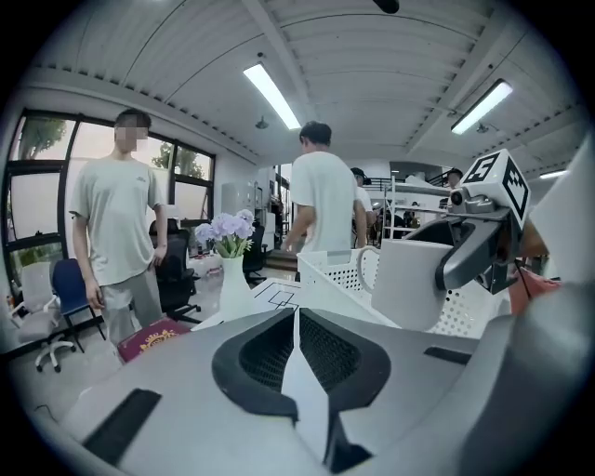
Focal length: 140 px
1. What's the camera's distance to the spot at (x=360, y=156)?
Roughly 2.786 meters.
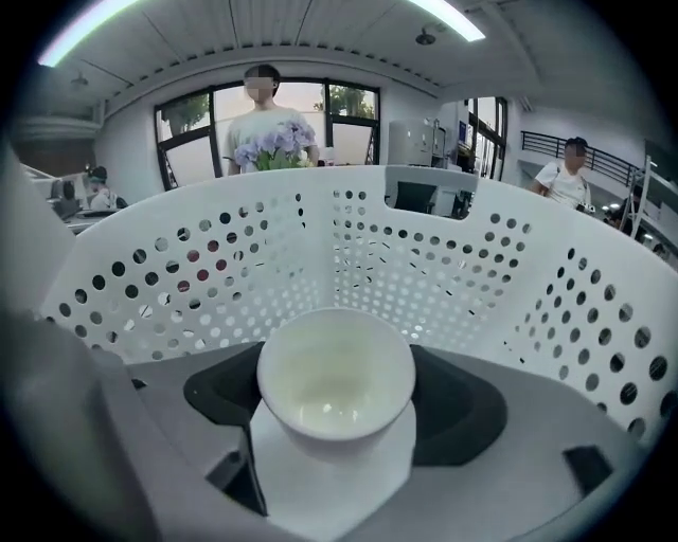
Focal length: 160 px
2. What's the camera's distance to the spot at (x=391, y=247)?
Roughly 0.158 meters.
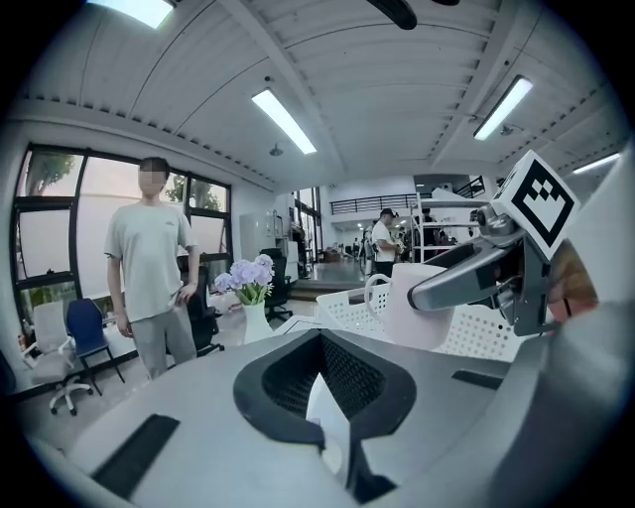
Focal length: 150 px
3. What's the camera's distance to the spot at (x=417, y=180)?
Roughly 4.333 meters.
